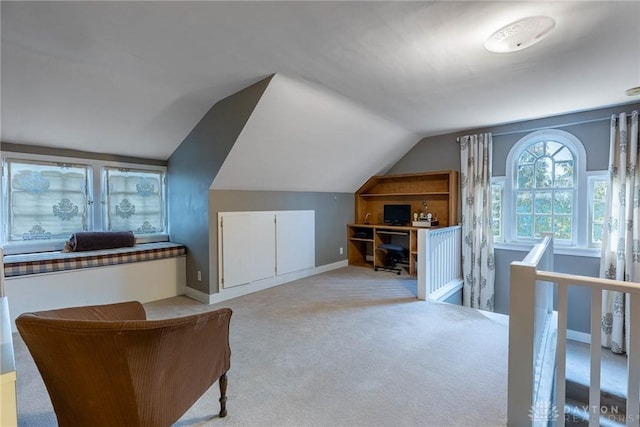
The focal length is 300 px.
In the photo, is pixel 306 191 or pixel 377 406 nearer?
pixel 377 406

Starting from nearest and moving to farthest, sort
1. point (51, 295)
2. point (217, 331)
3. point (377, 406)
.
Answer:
1. point (217, 331)
2. point (377, 406)
3. point (51, 295)

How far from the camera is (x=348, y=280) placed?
14.7 ft

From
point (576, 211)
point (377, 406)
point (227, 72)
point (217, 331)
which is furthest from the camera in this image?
point (576, 211)

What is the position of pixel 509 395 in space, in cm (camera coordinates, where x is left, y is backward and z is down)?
(-98, -152, 94)

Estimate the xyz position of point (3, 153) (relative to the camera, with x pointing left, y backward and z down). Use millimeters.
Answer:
(3208, -2992, -608)

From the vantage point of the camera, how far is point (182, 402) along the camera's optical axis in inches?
52.8

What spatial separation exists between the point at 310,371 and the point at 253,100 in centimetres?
239

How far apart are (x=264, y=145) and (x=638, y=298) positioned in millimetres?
3115

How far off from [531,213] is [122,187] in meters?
5.51

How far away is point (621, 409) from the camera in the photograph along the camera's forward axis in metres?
2.51

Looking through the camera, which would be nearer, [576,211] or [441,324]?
[441,324]

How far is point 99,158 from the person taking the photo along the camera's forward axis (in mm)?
3641

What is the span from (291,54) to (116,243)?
3032 mm

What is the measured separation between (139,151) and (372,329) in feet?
11.6

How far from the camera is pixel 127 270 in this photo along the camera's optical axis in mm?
3439

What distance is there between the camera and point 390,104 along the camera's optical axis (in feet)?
10.9

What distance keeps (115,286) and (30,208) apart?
120cm

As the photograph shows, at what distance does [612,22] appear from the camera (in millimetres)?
1797

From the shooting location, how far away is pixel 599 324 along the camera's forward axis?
1.32 meters

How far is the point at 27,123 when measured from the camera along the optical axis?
285 centimetres

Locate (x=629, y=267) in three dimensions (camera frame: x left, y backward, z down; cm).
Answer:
(-336, -321, 59)
